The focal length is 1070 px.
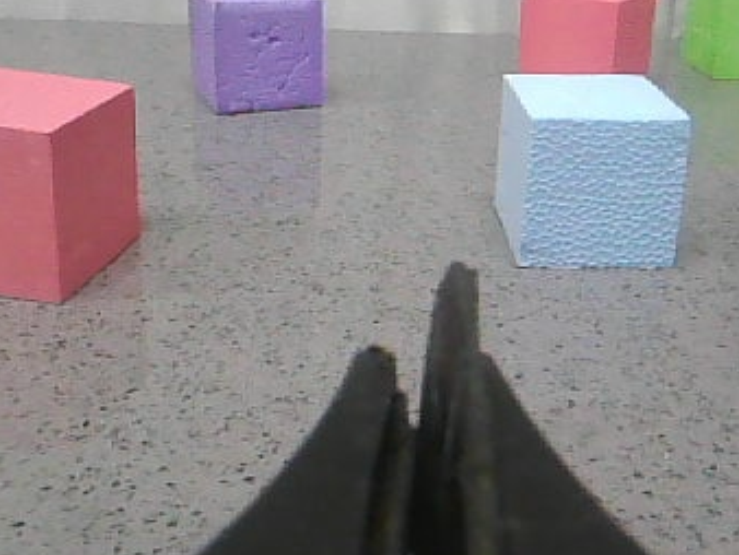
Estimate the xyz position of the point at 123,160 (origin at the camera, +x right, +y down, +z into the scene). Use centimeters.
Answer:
(-8.8, -4.2, 38.9)

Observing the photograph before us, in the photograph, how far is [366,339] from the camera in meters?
0.343

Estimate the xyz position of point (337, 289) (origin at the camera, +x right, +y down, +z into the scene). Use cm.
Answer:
(-1.1, 0.4, 37.4)

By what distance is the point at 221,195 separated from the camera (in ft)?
1.488

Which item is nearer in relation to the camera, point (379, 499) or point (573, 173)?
point (379, 499)

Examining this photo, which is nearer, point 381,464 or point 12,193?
point 381,464

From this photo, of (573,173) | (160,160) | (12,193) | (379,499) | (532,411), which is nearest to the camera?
(379,499)

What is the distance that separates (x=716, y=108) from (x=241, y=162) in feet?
0.912

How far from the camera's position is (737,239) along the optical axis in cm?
42.3

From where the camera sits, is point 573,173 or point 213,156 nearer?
point 573,173

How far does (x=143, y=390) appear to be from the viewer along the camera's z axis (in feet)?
1.035

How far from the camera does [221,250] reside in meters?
0.403

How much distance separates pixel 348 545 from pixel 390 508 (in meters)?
0.021

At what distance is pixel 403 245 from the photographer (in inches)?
16.14

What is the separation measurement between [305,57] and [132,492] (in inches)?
13.16

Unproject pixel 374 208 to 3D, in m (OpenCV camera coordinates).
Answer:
(0.002, -0.029, 0.444)

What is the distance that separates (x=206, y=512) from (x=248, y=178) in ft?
0.755

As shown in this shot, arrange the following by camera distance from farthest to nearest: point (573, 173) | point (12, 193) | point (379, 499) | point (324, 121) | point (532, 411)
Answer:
point (324, 121), point (573, 173), point (12, 193), point (532, 411), point (379, 499)

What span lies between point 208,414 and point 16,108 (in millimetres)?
129

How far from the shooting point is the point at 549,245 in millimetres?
390

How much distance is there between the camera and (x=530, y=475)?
92 mm

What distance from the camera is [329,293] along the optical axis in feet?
1.223

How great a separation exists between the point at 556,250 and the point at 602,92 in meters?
0.064
